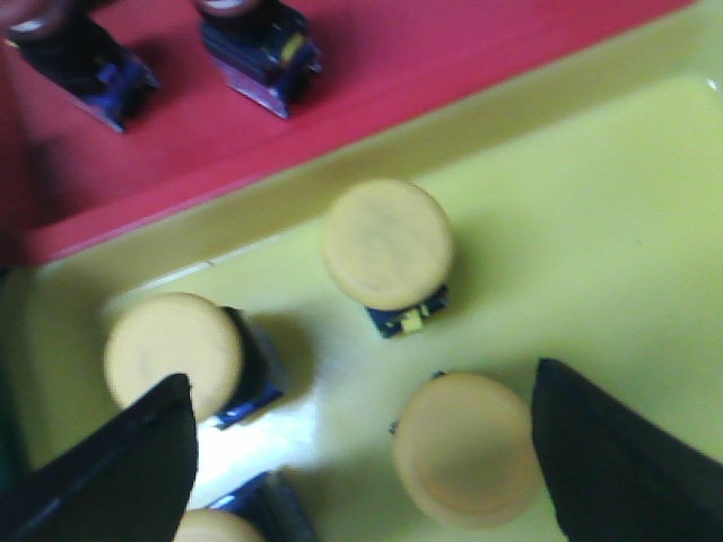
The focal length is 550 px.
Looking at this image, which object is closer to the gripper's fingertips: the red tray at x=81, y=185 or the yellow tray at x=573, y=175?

the yellow tray

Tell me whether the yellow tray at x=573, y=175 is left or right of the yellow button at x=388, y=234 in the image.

right

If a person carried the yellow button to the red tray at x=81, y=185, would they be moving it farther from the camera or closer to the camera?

farther

